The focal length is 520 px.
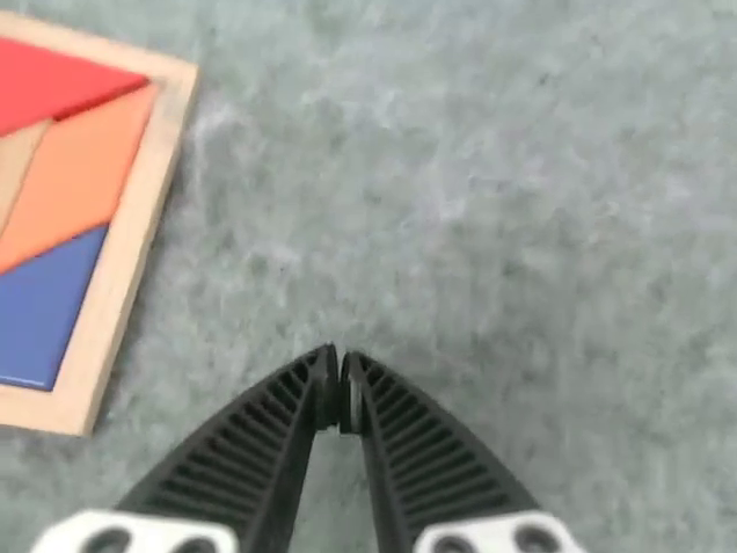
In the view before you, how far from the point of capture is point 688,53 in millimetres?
243

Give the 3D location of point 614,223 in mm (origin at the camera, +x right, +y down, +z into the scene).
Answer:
(97, -21, 204)

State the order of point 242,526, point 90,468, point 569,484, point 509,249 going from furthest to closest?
point 509,249 > point 569,484 > point 90,468 > point 242,526

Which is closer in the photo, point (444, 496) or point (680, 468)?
point (444, 496)

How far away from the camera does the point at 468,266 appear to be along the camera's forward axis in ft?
0.608

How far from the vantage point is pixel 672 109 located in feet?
0.751

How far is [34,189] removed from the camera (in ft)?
0.502

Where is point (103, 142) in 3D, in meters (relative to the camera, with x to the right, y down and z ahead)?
(-0.081, -0.041, 0.162)

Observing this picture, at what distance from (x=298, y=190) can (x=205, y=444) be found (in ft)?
0.347

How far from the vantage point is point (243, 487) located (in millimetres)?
85

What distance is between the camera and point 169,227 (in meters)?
0.168

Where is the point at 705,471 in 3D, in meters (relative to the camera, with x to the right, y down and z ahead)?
(0.117, 0.068, 0.180)

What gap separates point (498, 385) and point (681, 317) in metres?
0.081

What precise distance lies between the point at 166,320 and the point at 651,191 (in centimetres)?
19.1

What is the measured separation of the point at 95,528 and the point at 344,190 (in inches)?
5.21

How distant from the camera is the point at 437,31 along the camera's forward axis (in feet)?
0.706

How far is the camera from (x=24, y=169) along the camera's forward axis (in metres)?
0.154

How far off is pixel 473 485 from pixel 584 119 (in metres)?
0.180

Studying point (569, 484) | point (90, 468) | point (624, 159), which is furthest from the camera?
point (624, 159)

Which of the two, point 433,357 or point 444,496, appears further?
point 433,357

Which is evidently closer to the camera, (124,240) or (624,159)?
(124,240)

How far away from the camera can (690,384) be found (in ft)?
0.620

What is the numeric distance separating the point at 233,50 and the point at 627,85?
0.167m
